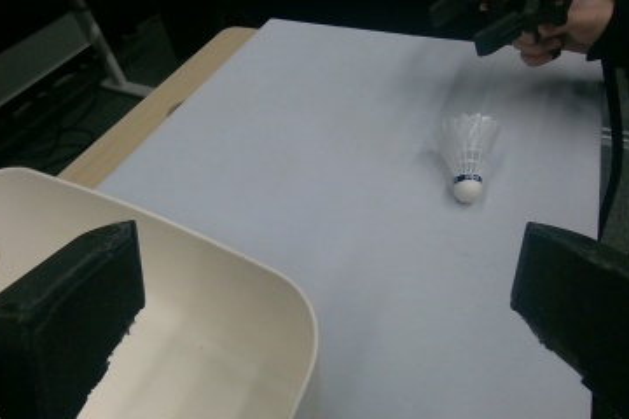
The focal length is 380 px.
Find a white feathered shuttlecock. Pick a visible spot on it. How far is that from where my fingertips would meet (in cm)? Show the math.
Where the fingertips would meet: pixel (325, 234), depth ~ 11.4 cm
White feathered shuttlecock: pixel (469, 130), depth ~ 36.1 cm
Forward = object depth - fingertip depth = 36.1 - 11.4 = 24.7 cm
Right of the fingertips ~ 15.8 cm
Down from the fingertips ~ -8.4 cm
Total distance = sqrt(forward**2 + right**2 + down**2) = sqrt(24.7**2 + 15.8**2 + (-8.4)**2) = 30.5 cm
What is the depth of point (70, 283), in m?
0.061
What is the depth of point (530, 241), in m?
0.082
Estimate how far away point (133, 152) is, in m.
0.502
